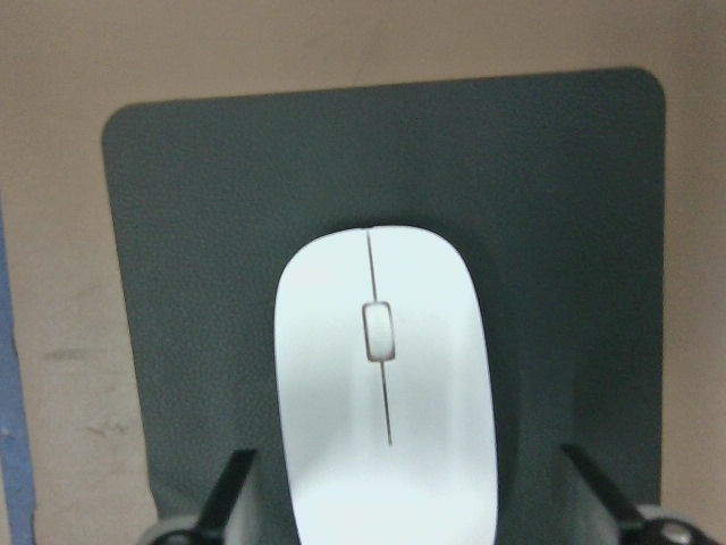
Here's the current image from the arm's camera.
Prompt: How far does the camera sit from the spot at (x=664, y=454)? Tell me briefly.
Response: In this image, the depth of the spot at (x=664, y=454) is roughly 17.1 cm.

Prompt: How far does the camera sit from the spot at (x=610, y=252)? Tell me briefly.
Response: In this image, the depth of the spot at (x=610, y=252) is roughly 16.1 cm.

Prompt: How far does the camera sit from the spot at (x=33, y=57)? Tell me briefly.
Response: In this image, the depth of the spot at (x=33, y=57) is roughly 15.1 cm.

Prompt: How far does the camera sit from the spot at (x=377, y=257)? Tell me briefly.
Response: In this image, the depth of the spot at (x=377, y=257) is roughly 14.3 cm.

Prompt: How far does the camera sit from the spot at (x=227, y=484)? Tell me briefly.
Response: In this image, the depth of the spot at (x=227, y=484) is roughly 12.8 cm.

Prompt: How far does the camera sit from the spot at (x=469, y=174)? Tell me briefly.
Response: In this image, the depth of the spot at (x=469, y=174) is roughly 15.7 cm.

